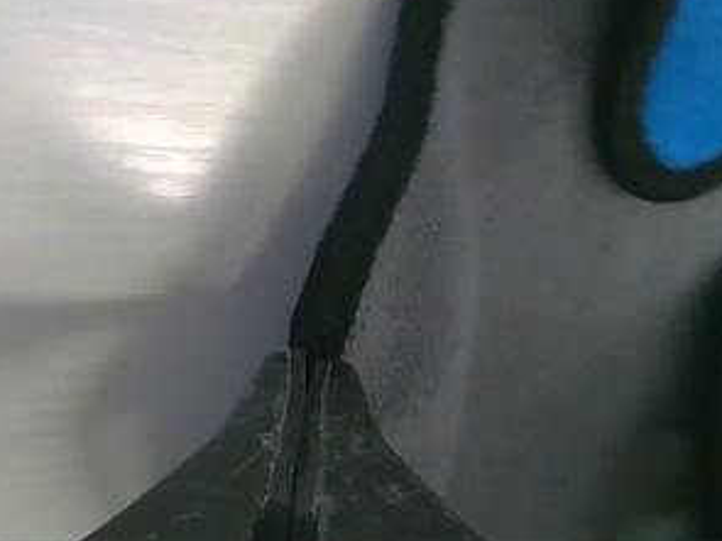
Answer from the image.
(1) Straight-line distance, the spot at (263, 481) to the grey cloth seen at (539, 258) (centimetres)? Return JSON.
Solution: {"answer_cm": 12.2}
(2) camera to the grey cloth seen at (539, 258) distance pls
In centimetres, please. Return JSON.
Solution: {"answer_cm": 20.3}
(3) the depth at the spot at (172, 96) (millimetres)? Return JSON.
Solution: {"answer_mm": 151}
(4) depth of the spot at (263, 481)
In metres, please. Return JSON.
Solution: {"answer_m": 0.093}
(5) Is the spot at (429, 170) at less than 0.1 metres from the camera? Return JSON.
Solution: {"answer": false}
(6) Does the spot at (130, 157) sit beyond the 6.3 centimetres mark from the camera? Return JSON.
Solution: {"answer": true}
